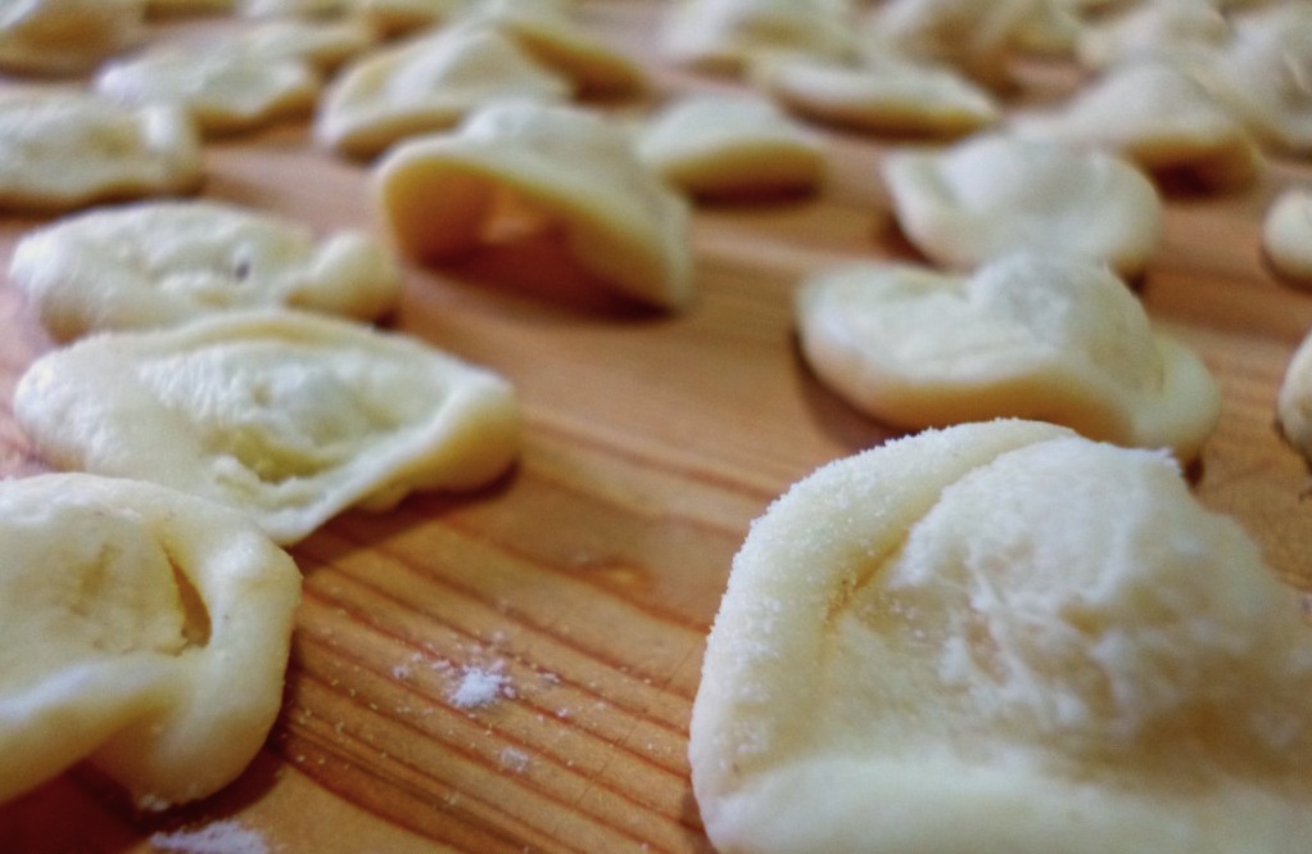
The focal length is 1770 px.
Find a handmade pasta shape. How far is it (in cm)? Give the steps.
Pixel: (274, 414)
Endpoints: (17, 402), (517, 429)
Apparent size = sqrt((517 - 17)^2 + (429 - 402)^2) = 501 px
Real size ≈ 2.6 cm
Distance = focal length * real size / apparent size = 1770 * 2.6 / 501 = 9.2 cm
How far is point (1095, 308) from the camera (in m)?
0.10
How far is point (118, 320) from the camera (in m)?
0.10
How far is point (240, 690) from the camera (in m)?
0.08
